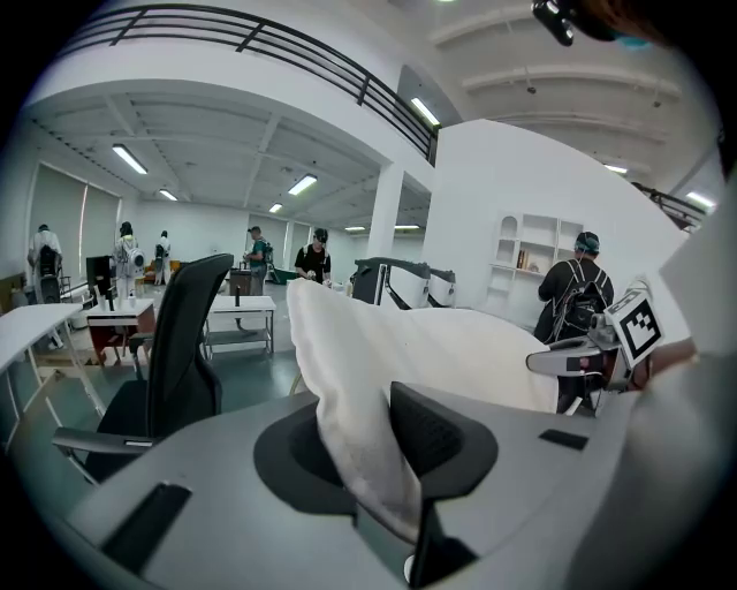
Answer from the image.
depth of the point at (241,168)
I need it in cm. Approx. 257.9 cm
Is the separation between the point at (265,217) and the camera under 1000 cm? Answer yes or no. Yes
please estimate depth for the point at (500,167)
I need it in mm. Approx. 1679 mm
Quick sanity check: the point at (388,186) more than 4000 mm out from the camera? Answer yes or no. No
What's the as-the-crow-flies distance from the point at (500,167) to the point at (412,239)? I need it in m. Approx. 3.114 m
